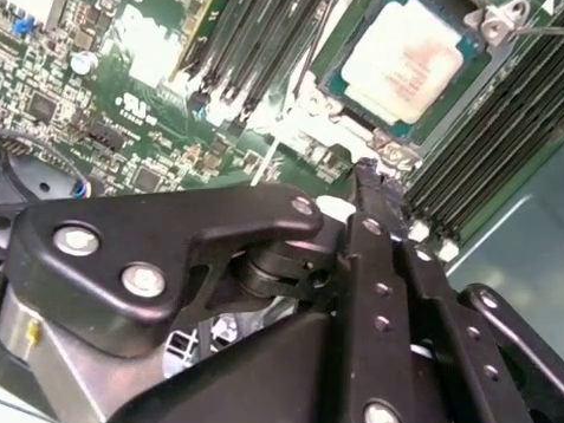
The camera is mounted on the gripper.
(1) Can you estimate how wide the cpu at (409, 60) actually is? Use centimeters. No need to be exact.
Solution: 4 cm
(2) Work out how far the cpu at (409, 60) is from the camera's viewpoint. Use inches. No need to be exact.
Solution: 8 in
